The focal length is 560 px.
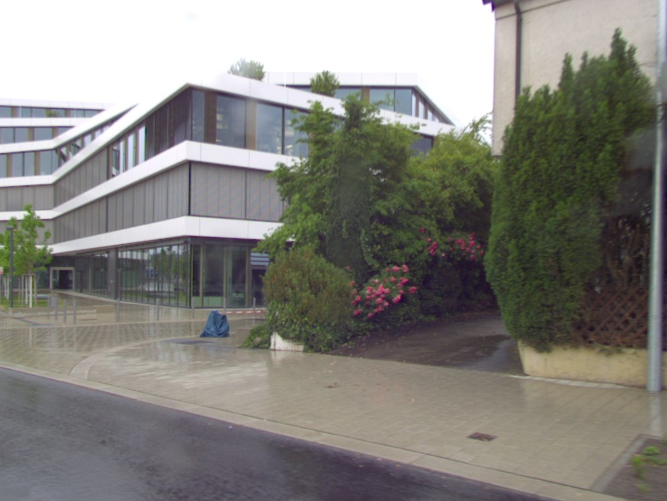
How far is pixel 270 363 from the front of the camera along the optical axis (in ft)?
38.0

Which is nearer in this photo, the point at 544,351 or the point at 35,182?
the point at 544,351

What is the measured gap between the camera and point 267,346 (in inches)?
468

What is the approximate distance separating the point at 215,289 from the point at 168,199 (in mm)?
16673

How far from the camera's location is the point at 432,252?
549 inches

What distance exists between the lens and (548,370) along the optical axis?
8160 mm

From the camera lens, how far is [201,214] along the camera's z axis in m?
32.8

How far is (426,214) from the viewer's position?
1536 centimetres

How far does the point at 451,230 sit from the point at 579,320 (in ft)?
28.5

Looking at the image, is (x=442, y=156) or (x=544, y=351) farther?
(x=442, y=156)

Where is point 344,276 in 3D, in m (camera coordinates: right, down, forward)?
(0.21, 0.55, 11.91)

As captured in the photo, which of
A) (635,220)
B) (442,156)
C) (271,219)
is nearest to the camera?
(635,220)

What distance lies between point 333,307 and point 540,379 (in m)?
4.26

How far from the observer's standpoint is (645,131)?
6.88m

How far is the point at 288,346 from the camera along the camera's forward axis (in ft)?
37.3

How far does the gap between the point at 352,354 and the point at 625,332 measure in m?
4.84

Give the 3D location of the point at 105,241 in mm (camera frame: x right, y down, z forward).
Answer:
(-18892, -706, 45885)

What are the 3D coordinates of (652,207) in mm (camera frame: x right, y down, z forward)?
(4468, -570, 8189)

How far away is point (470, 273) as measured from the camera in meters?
16.5

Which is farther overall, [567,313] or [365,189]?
[365,189]

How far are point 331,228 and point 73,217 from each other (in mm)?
53010

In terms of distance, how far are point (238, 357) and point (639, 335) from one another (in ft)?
22.3

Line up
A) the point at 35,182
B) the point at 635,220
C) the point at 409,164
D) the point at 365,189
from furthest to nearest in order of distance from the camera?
1. the point at 35,182
2. the point at 409,164
3. the point at 365,189
4. the point at 635,220
